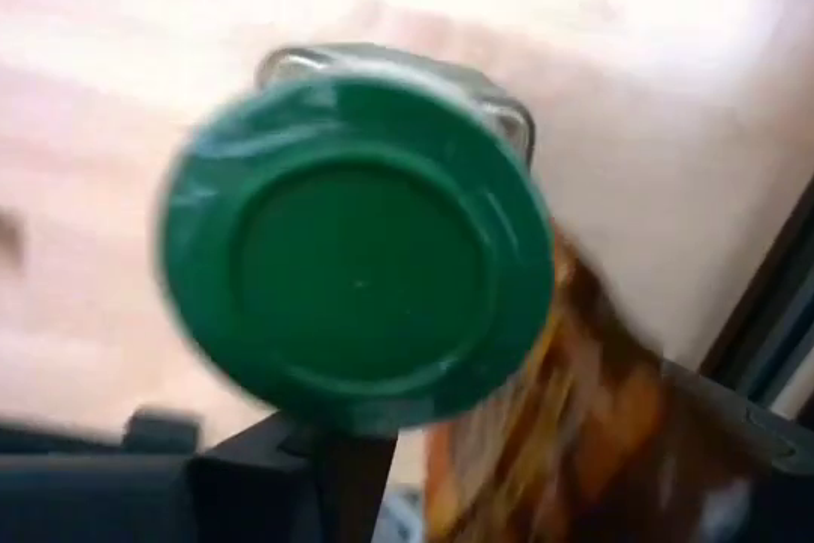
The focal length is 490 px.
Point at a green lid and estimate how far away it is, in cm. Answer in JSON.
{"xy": [356, 236], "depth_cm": 5.6}
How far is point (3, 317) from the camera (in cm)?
17.5
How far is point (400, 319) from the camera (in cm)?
6.1
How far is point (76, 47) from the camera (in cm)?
13.7
